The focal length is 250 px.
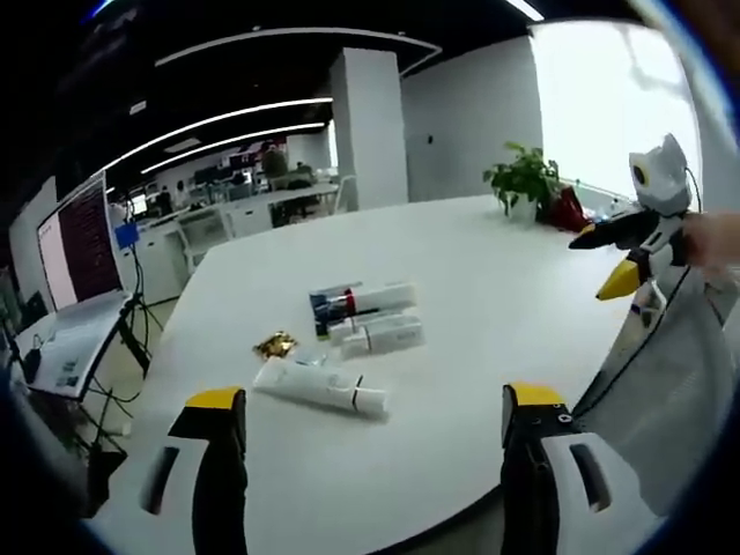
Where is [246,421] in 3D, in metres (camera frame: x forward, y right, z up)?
(0.241, -0.164, -0.185)

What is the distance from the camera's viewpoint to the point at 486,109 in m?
2.15

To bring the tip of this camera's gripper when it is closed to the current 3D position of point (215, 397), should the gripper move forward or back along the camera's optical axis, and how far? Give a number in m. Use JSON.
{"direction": "back", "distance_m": 0.043}

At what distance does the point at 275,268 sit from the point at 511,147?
1.10m

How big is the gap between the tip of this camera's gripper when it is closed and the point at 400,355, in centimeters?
22.9

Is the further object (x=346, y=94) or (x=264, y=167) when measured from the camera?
(x=264, y=167)

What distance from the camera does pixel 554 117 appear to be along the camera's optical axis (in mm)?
1524

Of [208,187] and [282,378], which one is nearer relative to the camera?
[282,378]

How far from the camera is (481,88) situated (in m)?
2.06

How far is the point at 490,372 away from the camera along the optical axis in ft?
0.94

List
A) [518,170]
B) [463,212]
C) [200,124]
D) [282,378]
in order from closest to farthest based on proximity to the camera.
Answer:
[282,378]
[518,170]
[463,212]
[200,124]

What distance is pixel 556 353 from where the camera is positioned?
0.945ft

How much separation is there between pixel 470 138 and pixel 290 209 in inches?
100.04

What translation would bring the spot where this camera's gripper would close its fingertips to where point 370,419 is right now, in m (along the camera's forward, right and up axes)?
(0.126, -0.003, -0.115)

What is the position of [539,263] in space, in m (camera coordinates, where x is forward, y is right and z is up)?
(0.563, 0.452, 0.038)

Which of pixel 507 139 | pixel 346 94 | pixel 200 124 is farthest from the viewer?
pixel 200 124

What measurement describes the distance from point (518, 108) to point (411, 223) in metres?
2.27

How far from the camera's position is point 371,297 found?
0.44m

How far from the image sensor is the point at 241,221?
207.1cm

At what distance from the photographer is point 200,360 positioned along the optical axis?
1.104ft

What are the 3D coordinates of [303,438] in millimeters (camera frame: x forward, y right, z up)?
(226, -82, -184)

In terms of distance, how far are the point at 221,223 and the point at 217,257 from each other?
1.05m

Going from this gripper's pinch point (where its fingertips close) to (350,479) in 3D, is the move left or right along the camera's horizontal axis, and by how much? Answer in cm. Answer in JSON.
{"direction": "left", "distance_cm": 2.2}

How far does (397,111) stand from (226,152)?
3474 mm

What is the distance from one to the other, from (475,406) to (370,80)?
10.721 ft

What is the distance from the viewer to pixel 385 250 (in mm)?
709
